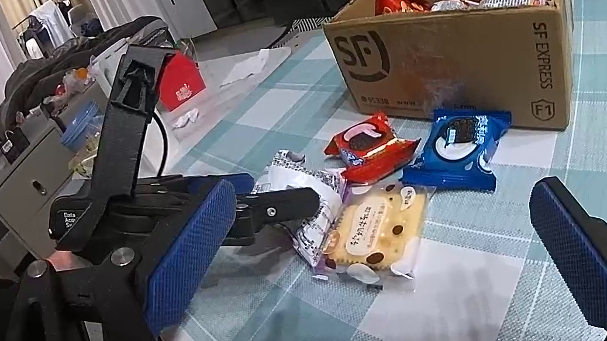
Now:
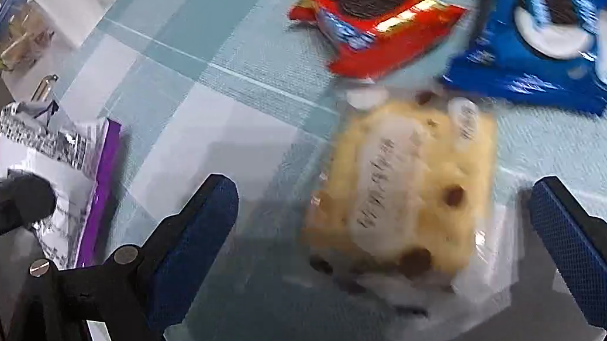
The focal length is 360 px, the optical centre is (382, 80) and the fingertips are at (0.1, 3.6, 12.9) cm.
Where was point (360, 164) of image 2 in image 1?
[354, 219]
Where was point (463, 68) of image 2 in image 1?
[409, 172]
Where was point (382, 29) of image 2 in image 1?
[368, 155]
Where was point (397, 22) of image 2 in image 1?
[376, 151]
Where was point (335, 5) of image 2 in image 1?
[347, 144]
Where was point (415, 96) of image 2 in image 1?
[385, 187]
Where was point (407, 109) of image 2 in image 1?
[380, 193]
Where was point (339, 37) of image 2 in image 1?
[348, 161]
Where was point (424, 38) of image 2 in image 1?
[392, 160]
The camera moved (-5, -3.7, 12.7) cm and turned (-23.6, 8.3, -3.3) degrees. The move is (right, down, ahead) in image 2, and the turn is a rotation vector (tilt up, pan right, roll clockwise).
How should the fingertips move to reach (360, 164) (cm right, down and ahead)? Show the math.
Match in image 1: (354, 219)
Lens distortion: too large to triangulate
Depth: about 11.9 cm
Right of the camera = (x - centre x) * depth / focal length = (360 - 382) * 11.9 / 360 = -0.7 cm
Down from the camera = (y - centre y) * depth / focal length = (164 - 80) * 11.9 / 360 = 2.8 cm
Offset = (right, down, depth) - fingertips = (-0.7, 2.8, 11.9) - (0.1, 3.6, 12.9) = (-0.8, -0.8, -1.0) cm
Would the fingertips close on that exact spot? maybe
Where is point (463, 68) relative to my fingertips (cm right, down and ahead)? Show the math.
Match in image 1: (409, 172)
Lens distortion: small
Without the rotation = (409, 172) rotated by (23.6, -8.3, 3.3) degrees = (355, 21)
Disparity in x = 355 - 463 = -108 px
Pixels from centre = 355 - 382 = -27 px
Depth = (focal length * move right - pixels from centre * move ahead) / disparity = (360 * (-5) - (-27) * 12.7) / (-108) = (-1800 - (-342.9)) / (-108) = -1457.1 / (-108) = 13.5 cm
Right of the camera = (x - centre x) * depth / focal length = (463 - 382) * 13.5 / 360 = 3.0 cm
Down from the camera = (y - centre y) * depth / focal length = (68 - 80) * 13.5 / 360 = -0.5 cm
Offset = (right, down, depth) - fingertips = (3.0, -0.5, 13.5) - (0.1, 3.6, 12.9) = (2.9, -4.1, 0.6) cm
Would the fingertips close on that exact spot? no
